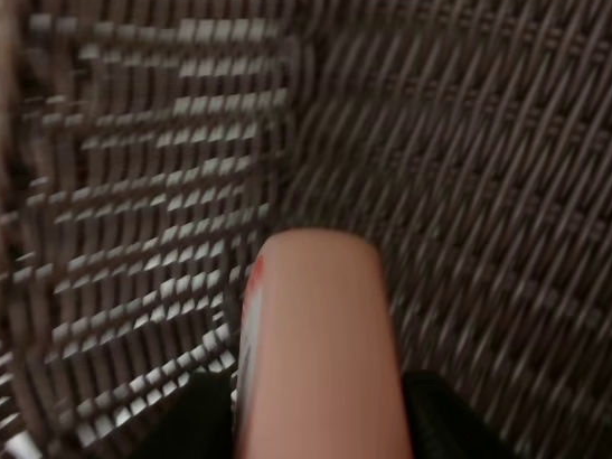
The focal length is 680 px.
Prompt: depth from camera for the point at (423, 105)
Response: about 19.3 cm

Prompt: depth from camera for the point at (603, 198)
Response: about 17.7 cm

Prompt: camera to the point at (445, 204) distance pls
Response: about 19.6 cm

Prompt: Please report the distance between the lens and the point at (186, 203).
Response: about 20.2 cm

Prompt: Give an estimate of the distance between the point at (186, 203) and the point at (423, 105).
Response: about 7.5 cm

